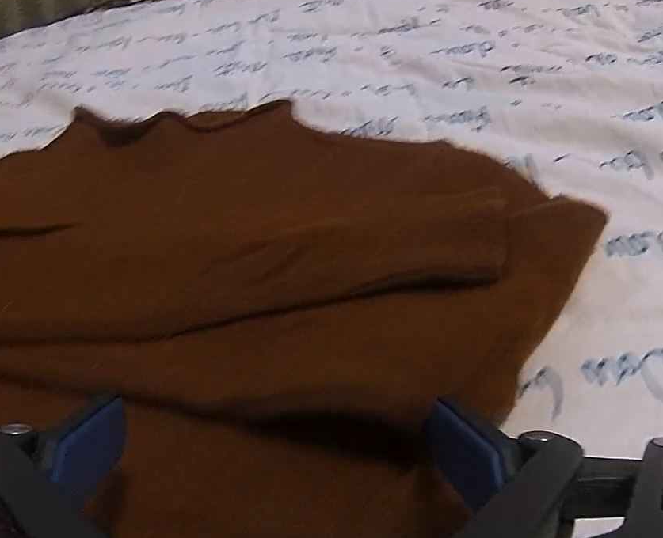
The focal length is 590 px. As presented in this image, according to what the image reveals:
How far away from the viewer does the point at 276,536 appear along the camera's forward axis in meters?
0.154

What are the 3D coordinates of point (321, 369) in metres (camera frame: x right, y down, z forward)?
(-0.003, 0.031, 0.181)

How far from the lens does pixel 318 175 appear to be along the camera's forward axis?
0.305 metres

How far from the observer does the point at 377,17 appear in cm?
50.4

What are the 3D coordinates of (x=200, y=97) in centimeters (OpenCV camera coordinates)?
(-9.9, -13.2, 43.0)

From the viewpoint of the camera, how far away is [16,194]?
339mm

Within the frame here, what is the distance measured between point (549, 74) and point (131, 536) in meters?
0.359

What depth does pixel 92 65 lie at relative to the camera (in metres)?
0.536

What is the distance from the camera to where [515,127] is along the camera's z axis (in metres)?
0.319

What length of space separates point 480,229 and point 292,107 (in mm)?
192

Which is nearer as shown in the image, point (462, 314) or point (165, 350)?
point (462, 314)

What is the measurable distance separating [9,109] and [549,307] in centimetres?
49.1

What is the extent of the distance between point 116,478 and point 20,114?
41.0cm

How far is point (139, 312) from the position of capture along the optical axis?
0.228 metres

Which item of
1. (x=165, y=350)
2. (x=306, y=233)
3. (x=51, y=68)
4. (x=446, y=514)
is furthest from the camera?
(x=51, y=68)

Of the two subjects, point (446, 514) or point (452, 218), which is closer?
point (446, 514)

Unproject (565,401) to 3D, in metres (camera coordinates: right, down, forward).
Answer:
(0.079, 0.044, 0.182)

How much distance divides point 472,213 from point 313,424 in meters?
0.111

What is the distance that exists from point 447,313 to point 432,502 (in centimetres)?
6.4

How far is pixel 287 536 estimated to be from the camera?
0.153 meters

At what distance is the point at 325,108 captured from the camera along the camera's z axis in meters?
0.375

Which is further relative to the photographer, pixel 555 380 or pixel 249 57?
pixel 249 57

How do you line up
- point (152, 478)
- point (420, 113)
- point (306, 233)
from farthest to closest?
1. point (420, 113)
2. point (306, 233)
3. point (152, 478)
